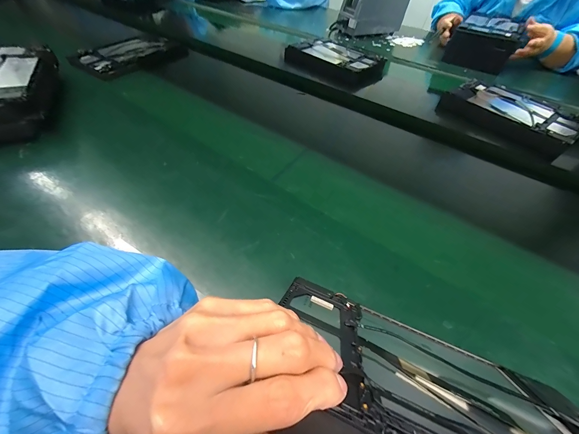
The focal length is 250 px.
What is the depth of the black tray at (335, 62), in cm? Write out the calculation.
Endpoints: (284, 48), (381, 79)
Real span ≈ 29.1 cm
Span in the image = sqrt((381 - 284)^2 + (79 - 48)^2) = 102 px
Depth = focal length * real span / span in the image = 250 * 29.1 / 102 = 71.3 cm
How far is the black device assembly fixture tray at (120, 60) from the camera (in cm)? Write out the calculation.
Endpoints: (78, 68), (180, 44)
Real span ≈ 31.5 cm
Span in the image = sqrt((180 - 78)^2 + (68 - 44)^2) = 105 px
Depth = focal length * real span / span in the image = 250 * 31.5 / 105 = 75.0 cm
